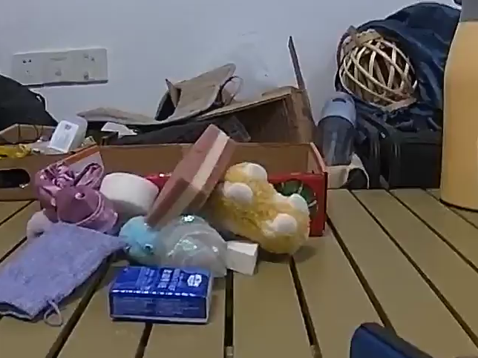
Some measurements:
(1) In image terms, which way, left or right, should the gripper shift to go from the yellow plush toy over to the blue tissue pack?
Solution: left
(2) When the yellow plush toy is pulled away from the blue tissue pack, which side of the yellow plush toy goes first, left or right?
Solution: right
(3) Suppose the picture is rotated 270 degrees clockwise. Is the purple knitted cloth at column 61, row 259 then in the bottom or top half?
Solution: bottom
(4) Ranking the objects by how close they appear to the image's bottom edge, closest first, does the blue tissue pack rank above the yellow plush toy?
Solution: yes
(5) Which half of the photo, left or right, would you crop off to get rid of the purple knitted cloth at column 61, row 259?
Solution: left
